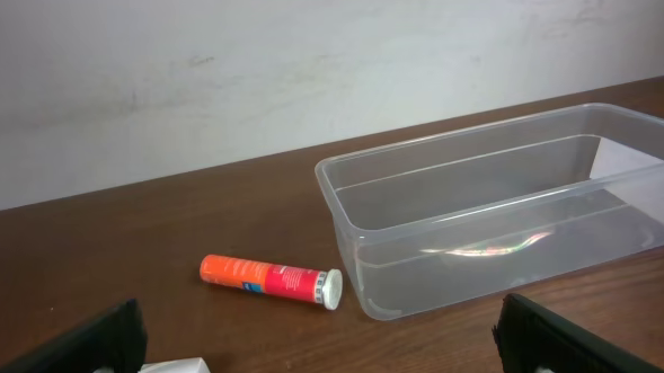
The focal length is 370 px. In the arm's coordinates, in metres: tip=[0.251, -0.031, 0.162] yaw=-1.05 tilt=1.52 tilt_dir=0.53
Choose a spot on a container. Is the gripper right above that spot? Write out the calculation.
Container: at (479, 209)
Where the gripper would land: below the image
Gap right in the image ≈ 0.104 m
Gap up in the image ≈ 0.158 m
Image right, in the arm's axes = (cos(yaw), sin(yaw)) = (cos(-1.05), sin(-1.05)) = (0.498, -0.867)
Image up, in the arm's axes = (-sin(yaw), cos(yaw)) = (0.867, 0.498)
Move = gap right × image right + gap up × image up = 0.104 × (0.498, -0.867) + 0.158 × (0.867, 0.498) = (0.189, -0.011) m
Goal = tip + move = (0.251, -0.031) + (0.189, -0.011) = (0.440, -0.042) m
Distance to move = √(0.189² + (-0.011)²) = 0.189 m
Lined up (within 0.02 m)? 0.189 ≥ 0.02, so no
